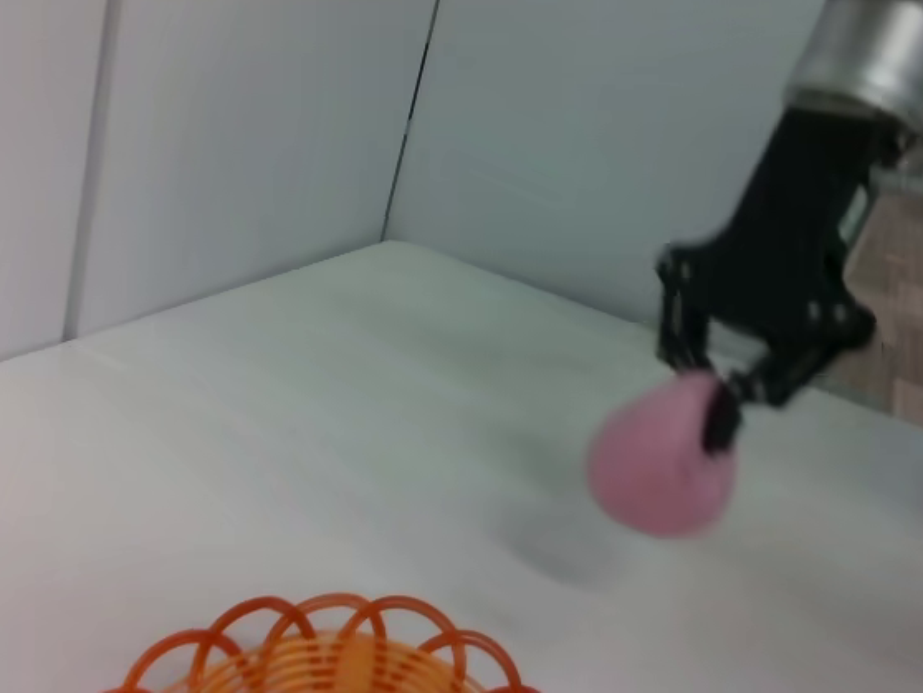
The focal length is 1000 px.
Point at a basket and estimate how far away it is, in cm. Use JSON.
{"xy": [298, 659], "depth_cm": 31.8}
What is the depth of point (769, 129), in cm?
74.8
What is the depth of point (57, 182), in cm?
49.7
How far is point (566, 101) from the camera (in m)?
0.797
